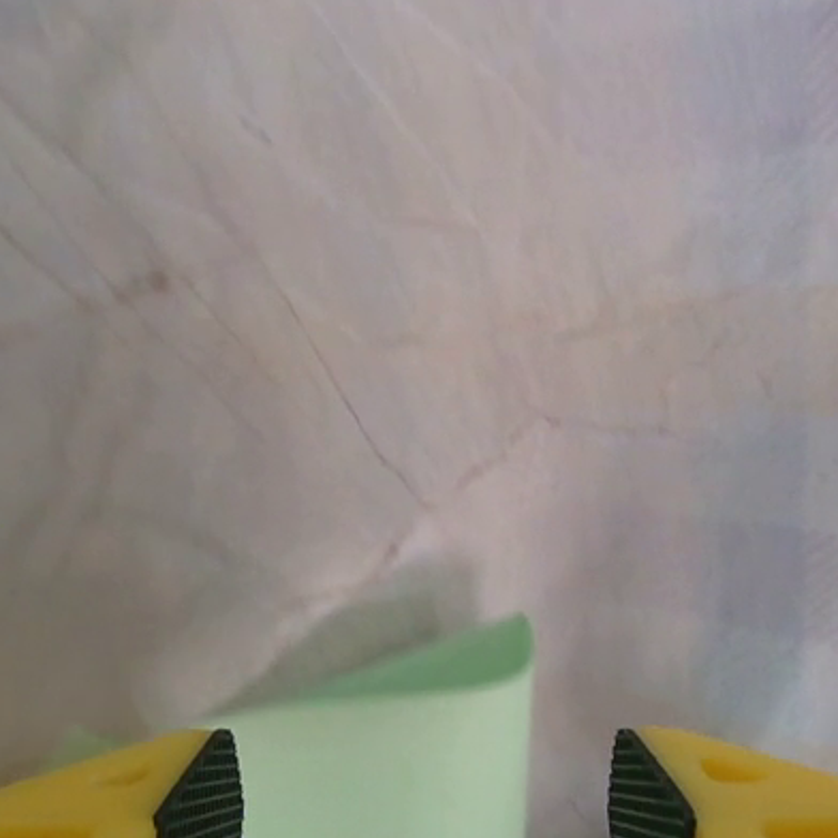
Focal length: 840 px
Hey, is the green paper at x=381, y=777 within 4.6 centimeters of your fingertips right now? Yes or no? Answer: Yes.
